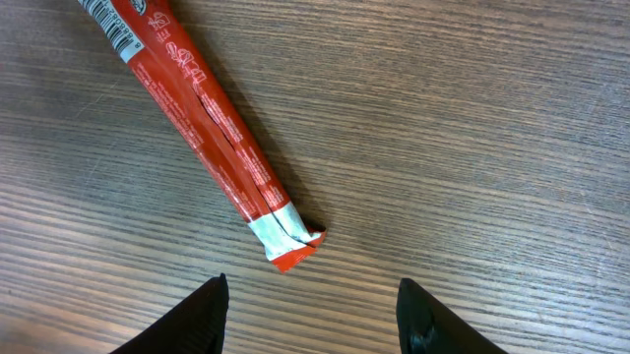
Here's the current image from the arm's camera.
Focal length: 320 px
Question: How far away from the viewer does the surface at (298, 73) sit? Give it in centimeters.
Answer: The camera is separated from the surface at (298, 73) by 13 cm.

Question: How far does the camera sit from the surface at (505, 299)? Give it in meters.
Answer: The surface at (505, 299) is at a depth of 0.15 m.

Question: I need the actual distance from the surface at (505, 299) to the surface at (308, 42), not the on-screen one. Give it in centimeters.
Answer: Straight-line distance, the surface at (505, 299) to the surface at (308, 42): 15 cm.

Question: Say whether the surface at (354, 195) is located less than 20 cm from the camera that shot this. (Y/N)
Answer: Y

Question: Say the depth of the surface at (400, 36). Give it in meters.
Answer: Measured from the camera, the surface at (400, 36) is 0.12 m away.

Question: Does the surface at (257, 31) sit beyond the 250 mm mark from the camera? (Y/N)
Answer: N

